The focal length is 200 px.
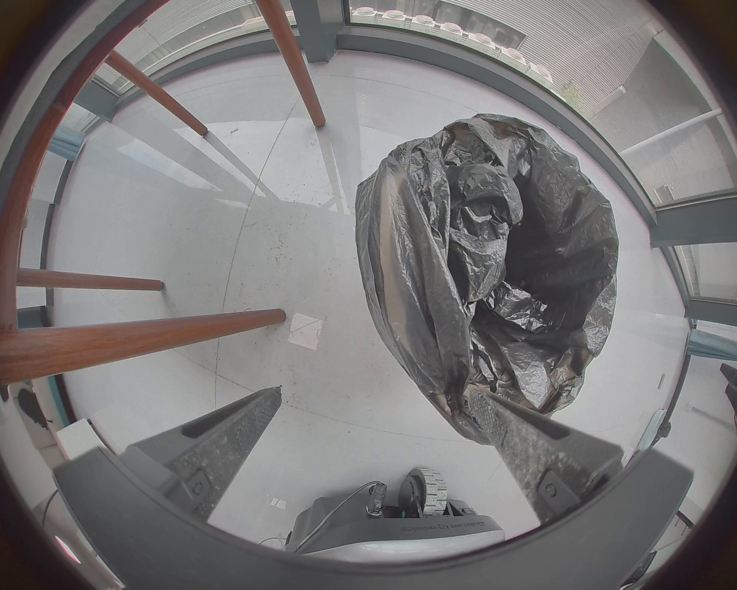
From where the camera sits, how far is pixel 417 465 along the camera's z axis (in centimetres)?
39.2

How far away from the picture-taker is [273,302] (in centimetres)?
37.3

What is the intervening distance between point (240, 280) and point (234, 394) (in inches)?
10.48

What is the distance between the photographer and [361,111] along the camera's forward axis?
348mm

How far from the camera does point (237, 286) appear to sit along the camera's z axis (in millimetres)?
372

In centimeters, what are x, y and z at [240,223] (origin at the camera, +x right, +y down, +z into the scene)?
(-26.6, -15.0, 36.5)

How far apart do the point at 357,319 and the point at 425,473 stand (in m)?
0.393

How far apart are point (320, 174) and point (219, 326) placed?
13.05 inches

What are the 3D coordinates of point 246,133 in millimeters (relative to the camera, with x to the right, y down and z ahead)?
(-286, -385, 350)

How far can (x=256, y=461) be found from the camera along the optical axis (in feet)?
1.295

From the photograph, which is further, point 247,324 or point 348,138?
point 348,138

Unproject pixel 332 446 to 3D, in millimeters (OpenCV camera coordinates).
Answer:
(-78, 351, 389)

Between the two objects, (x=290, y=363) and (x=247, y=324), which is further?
(x=290, y=363)

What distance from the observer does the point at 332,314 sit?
37.4cm

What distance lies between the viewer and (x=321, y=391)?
15.04 inches

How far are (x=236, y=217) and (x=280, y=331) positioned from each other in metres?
0.261

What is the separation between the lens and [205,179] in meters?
0.357

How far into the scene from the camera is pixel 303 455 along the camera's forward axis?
391 mm

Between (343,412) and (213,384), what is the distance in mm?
321

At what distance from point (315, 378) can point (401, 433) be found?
0.229 meters
